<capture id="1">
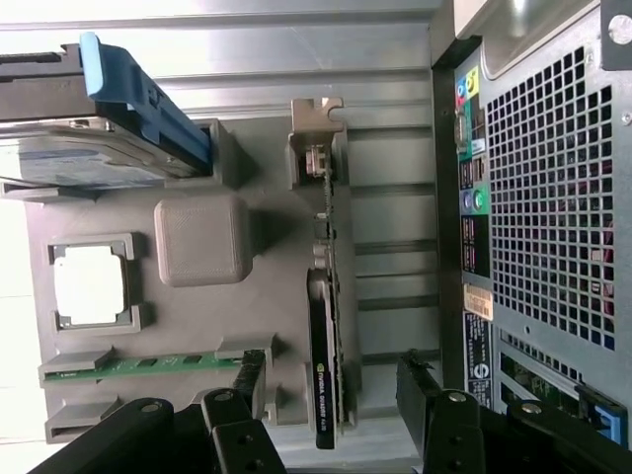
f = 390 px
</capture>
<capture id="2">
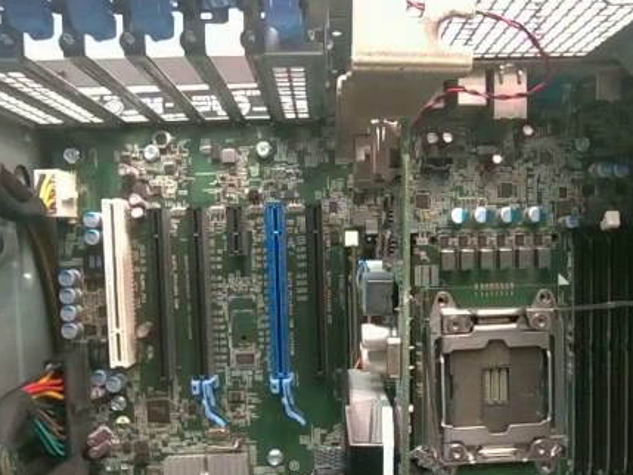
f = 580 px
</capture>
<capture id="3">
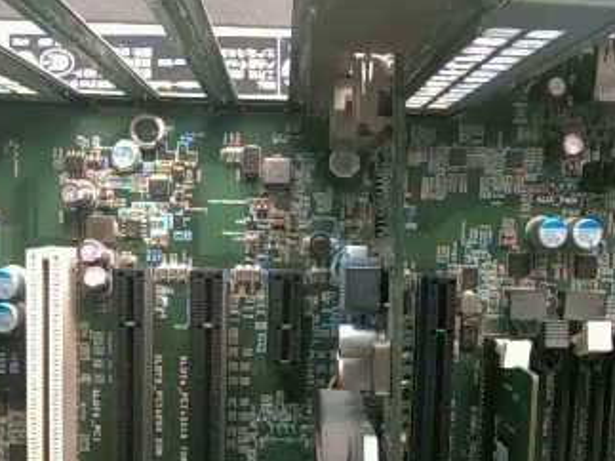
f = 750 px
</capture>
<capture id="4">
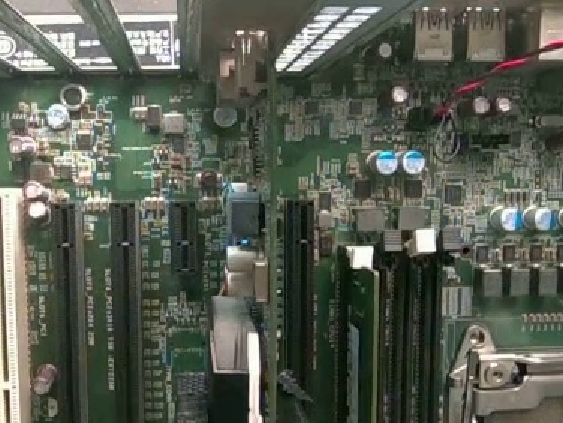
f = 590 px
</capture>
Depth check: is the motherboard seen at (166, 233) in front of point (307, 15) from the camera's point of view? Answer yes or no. No
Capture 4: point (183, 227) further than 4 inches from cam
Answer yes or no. Yes
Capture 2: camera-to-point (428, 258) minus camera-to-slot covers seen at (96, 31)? 4.3 inches
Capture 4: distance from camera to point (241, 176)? 8.3 inches
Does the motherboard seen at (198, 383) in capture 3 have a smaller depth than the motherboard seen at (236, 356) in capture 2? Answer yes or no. Yes
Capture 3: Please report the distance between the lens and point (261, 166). 8.1 inches
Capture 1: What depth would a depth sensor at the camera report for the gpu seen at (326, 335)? 7.6 inches
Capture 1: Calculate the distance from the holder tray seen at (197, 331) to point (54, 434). 4.2 inches
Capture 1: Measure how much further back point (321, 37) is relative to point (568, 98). 4.5 inches
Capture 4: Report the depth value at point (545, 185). 9.0 inches
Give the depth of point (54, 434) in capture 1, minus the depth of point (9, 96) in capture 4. 1.9 inches
